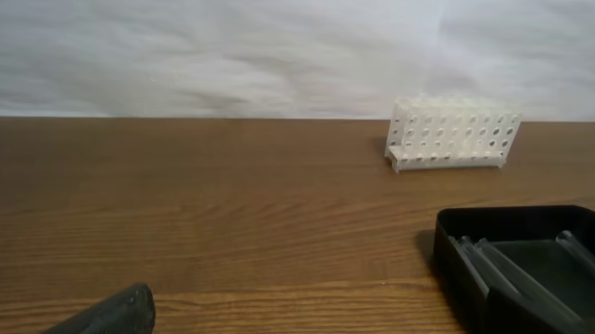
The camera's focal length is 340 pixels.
Question: Give the straight-line distance between the white perforated rack at x=451, y=132 and the tool tip. (Unit: inches) A rough figure will do.
Answer: 16 inches.

